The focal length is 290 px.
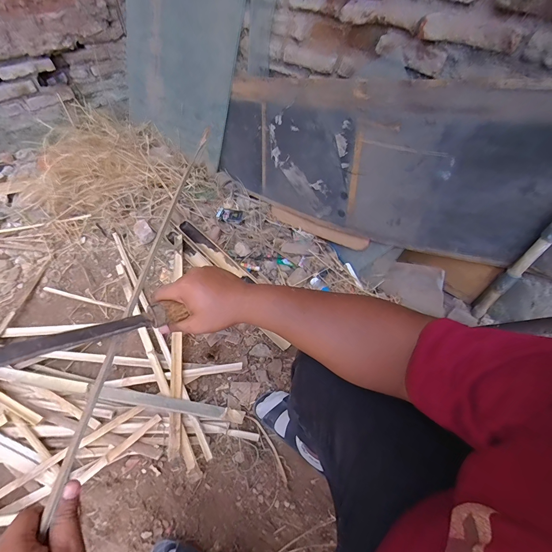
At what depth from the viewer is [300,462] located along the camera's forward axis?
73.8cm

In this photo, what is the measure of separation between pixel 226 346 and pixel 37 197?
3.576ft

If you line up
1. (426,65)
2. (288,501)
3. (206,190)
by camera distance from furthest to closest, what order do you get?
(206,190) > (426,65) > (288,501)

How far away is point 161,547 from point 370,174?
102.5 cm

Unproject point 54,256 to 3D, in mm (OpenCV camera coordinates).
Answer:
(-844, -73, 1113)

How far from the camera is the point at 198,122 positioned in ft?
4.501

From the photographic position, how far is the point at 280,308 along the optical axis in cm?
36.5

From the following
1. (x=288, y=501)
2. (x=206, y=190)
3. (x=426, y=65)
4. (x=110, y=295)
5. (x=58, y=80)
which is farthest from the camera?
(x=58, y=80)

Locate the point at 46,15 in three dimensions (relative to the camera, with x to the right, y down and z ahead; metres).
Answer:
(-1.045, -1.184, 1.328)

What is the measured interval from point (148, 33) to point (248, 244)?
3.863ft

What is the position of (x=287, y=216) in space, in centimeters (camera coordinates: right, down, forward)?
(4.6, -24.1, 118.3)

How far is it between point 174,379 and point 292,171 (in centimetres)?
78.8

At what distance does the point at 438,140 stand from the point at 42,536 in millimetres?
966

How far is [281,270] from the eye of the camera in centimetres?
108.3

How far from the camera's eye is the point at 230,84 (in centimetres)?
118.6

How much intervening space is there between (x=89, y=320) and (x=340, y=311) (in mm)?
950

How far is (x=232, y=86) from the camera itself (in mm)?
1183

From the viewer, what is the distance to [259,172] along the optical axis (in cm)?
122.2

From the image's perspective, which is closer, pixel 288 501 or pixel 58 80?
pixel 288 501

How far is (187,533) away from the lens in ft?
2.109

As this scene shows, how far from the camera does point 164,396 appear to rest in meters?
0.763

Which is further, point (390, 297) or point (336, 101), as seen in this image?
point (390, 297)

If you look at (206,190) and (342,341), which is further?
(206,190)
